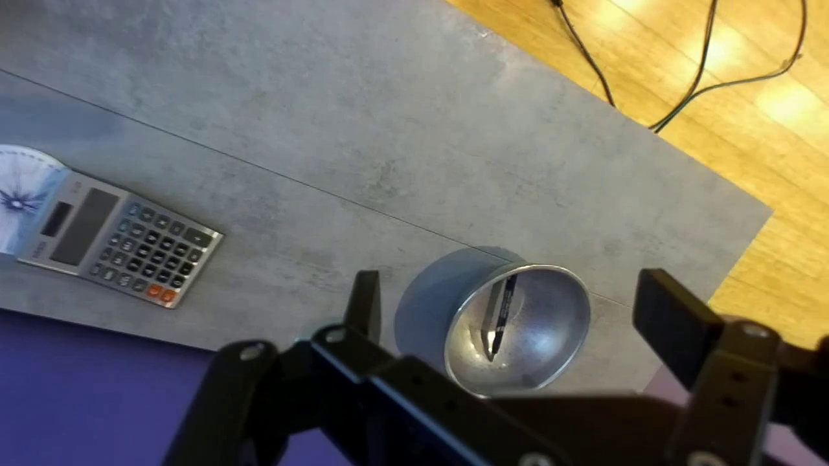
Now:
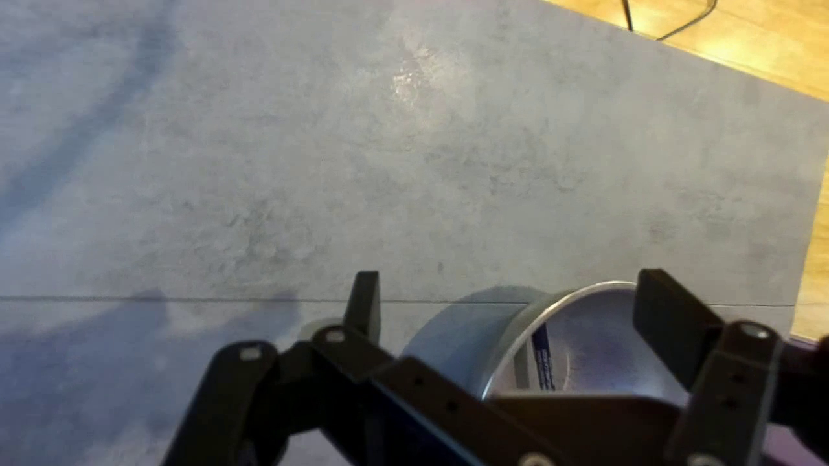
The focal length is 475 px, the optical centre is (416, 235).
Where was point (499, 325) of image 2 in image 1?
[491, 269]
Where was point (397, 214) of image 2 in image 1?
[459, 189]
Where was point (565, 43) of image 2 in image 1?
[594, 121]
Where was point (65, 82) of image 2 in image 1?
[327, 76]
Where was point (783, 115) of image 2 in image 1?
[728, 204]
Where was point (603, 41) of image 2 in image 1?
[619, 125]
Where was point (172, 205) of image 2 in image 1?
[351, 149]
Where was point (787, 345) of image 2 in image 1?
on the gripper
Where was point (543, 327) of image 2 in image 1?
[514, 277]
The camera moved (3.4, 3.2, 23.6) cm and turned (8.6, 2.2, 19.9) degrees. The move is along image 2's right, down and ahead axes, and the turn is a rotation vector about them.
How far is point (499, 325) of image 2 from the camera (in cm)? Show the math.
Same point in image 1: (491, 269)
Lens distortion: small
Corrected for the turn = (491, 269) rotated by (-8.6, -2.2, -19.9) degrees = (493, 315)
Shift in y = 315 - 325 = -10 px
Pixels from centre = 315 - 235 = 80 px
Depth = (focal length × move down - pixels from centre × move ahead) / shift = (475 × 3.2 - 80 × 23.6) / (-10) = (1520 - 1888) / (-10) = -368 / (-10) = 36.8 cm
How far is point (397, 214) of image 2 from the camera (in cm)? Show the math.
Same point in image 1: (459, 189)
Lens distortion: small
Corrected for the turn = (459, 189) rotated by (-8.6, -2.2, -19.9) degrees = (435, 250)
Shift in x = 435 - 397 = 38 px
Pixels from centre = 435 - 416 = 19 px
Depth = (focal length × move right - pixels from centre × move ahead) / shift = (475 × 3.4 - 19 × 23.6) / 38 = (1615 - 448.4) / 38 = 1166.6 / 38 = 30.7 cm
